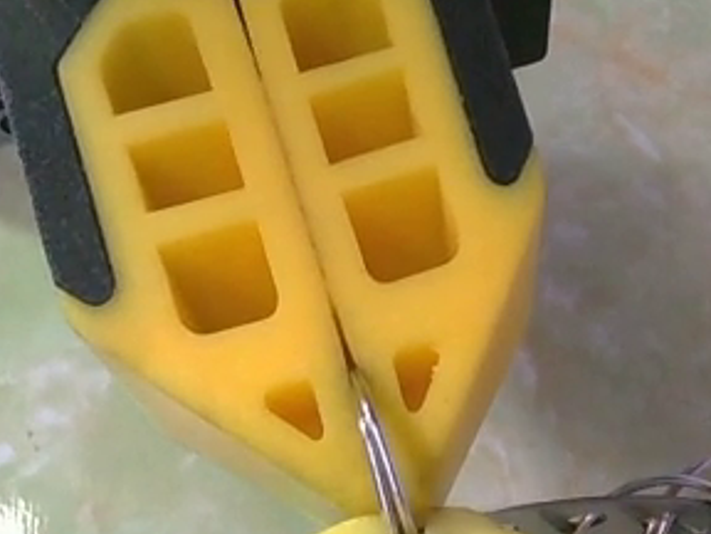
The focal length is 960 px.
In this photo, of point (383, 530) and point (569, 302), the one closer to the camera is point (383, 530).
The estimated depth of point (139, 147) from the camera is 10.1 cm.
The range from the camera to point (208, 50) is 10.2 cm.
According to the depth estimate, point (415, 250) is 10.7 cm from the camera.
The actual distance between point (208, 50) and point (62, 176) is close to 2.0 cm.
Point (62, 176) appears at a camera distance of 10.0 cm.
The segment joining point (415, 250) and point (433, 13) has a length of 2.6 cm.
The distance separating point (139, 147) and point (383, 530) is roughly 4.6 cm.
